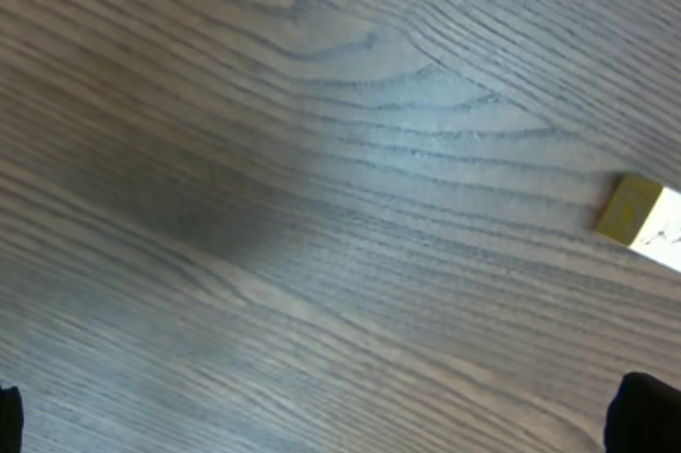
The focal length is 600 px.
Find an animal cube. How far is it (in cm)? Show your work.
Position in the image: (658, 221)
Edge pixels: (642, 253), (673, 191)
Size in pixels = √((673 - 642)² + (253 - 191)²) = 69 px
Actual size ≈ 2.9 cm
Depth = focal length × actual size / size in pixels = 600 × 2.9 / 69 = 25.2 cm
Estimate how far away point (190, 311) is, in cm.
27.9
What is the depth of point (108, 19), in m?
0.252
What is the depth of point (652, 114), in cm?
27.3
